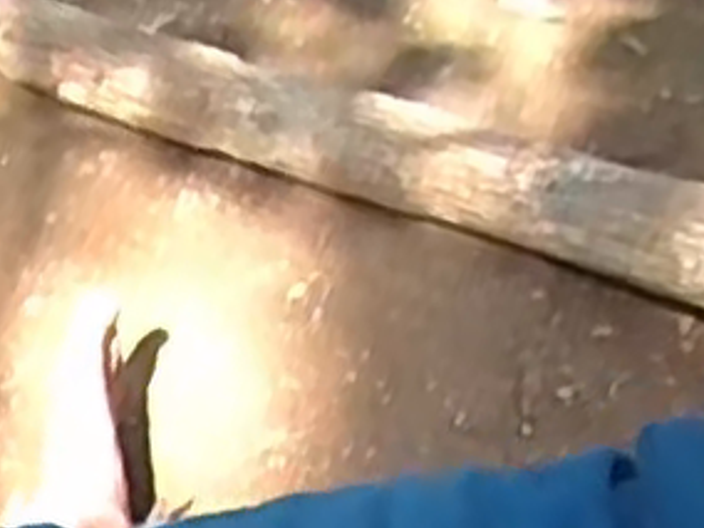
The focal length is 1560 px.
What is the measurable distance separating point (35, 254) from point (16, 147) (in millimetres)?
125

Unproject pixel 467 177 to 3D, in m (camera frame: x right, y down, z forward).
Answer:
(0.087, -0.066, 1.194)

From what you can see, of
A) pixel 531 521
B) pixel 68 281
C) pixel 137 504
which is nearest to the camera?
pixel 531 521

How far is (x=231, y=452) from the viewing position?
106.5 centimetres

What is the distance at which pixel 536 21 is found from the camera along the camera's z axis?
1.540 metres

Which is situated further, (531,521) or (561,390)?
(561,390)

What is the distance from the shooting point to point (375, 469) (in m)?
1.042

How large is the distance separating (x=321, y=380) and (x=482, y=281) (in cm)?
15.4

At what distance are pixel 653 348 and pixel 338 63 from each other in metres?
0.483

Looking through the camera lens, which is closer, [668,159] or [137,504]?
[137,504]

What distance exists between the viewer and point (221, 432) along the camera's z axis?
1087 millimetres

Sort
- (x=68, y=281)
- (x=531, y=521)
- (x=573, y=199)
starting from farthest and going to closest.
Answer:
1. (x=68, y=281)
2. (x=573, y=199)
3. (x=531, y=521)

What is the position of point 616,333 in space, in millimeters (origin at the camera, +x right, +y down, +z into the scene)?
(196, 52, 1169)

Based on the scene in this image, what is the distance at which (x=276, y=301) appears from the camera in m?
1.210

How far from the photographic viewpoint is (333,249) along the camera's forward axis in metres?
1.262

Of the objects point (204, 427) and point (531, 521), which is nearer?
point (531, 521)

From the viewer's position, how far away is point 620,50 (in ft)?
4.862

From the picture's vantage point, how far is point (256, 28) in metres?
1.565

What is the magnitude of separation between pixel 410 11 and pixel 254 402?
0.575 m

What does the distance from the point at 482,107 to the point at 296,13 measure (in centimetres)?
26.7

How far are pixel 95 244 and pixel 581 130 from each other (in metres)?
0.431

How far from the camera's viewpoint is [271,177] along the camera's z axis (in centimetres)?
131.6

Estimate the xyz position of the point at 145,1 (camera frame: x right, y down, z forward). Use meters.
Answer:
(-0.226, -0.286, 1.704)
